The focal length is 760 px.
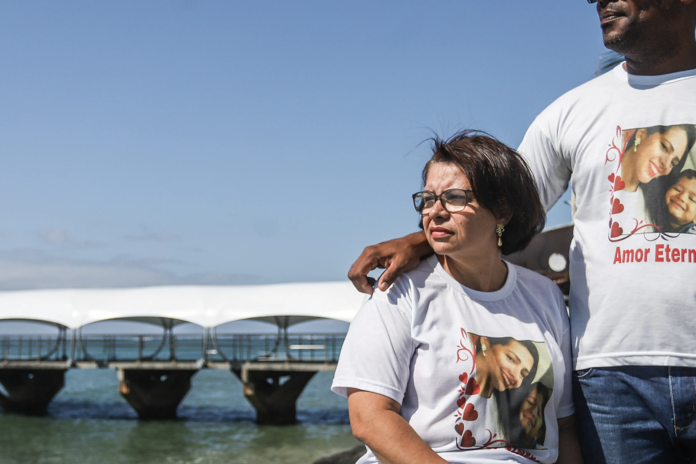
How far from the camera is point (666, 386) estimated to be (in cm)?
170

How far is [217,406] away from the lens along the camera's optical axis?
33.6 metres

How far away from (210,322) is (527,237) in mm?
25859

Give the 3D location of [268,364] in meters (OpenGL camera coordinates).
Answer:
(-2.67, -4.44, -25.15)

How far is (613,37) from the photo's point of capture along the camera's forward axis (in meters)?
1.96

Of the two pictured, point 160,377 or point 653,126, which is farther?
point 160,377

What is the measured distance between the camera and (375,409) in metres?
1.74

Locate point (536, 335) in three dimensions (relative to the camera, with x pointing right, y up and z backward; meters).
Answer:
(0.46, -0.25, -1.87)

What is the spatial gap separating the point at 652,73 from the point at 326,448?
61.6ft

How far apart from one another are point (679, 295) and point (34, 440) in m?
23.4

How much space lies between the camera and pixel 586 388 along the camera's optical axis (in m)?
1.81

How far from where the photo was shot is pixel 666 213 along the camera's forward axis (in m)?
1.77

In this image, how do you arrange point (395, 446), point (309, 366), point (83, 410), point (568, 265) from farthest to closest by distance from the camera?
point (83, 410) → point (309, 366) → point (568, 265) → point (395, 446)

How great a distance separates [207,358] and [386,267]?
83.8 feet

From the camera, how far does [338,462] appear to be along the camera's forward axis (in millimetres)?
9861

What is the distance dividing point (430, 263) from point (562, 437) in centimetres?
53

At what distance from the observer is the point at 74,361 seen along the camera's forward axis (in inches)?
1068

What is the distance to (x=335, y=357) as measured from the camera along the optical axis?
2498 cm

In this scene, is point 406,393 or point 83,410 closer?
point 406,393

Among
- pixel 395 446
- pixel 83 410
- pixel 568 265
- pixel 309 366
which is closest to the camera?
pixel 395 446

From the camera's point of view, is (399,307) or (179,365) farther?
(179,365)

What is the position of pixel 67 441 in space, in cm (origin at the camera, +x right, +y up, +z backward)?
(-822, -613, -2164)

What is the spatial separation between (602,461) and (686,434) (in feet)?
0.64
